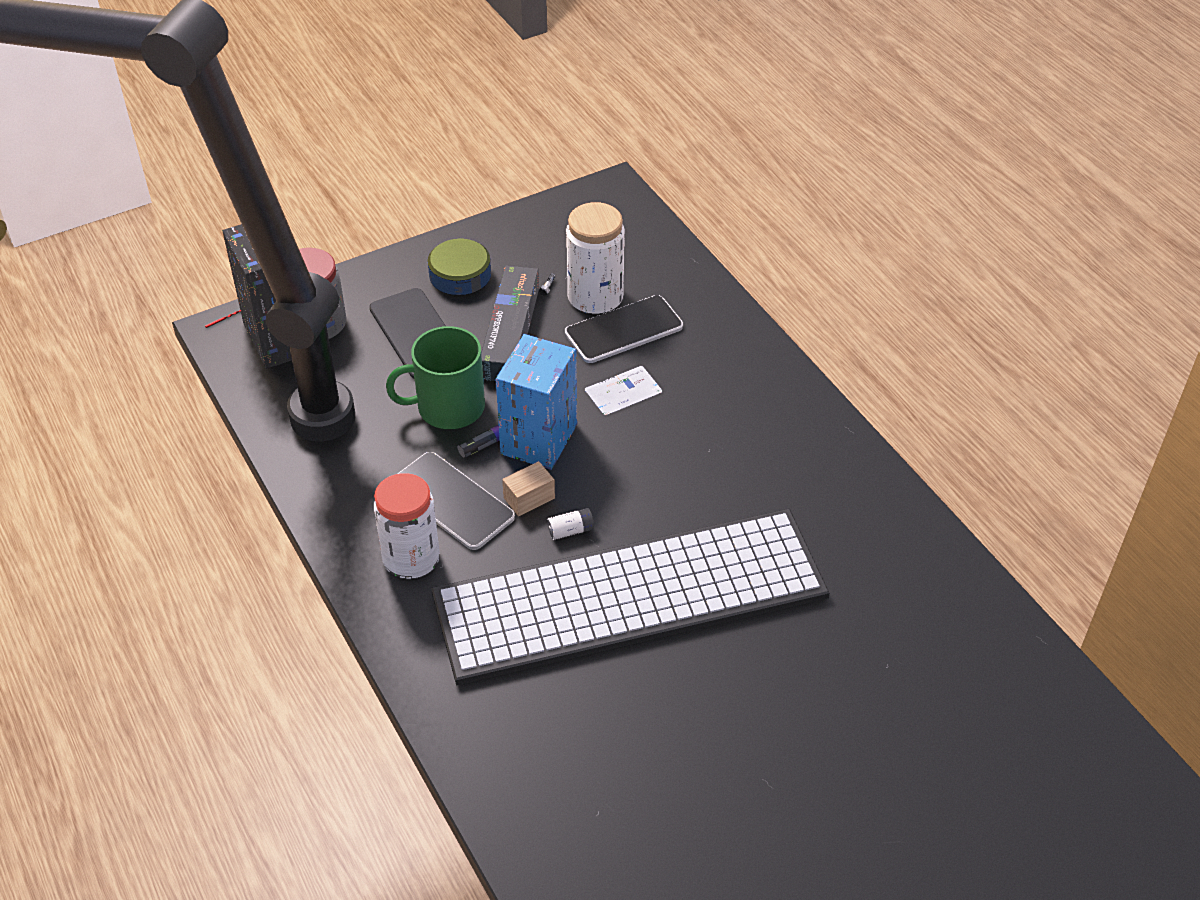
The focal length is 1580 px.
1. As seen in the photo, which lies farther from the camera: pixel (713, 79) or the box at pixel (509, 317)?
pixel (713, 79)
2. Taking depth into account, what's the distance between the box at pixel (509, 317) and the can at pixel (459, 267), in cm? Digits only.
12
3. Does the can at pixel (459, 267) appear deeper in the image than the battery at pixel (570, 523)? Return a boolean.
True
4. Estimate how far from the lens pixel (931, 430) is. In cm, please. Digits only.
321
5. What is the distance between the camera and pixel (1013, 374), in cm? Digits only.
332
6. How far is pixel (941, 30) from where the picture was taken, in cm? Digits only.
417
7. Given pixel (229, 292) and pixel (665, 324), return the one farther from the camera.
pixel (229, 292)
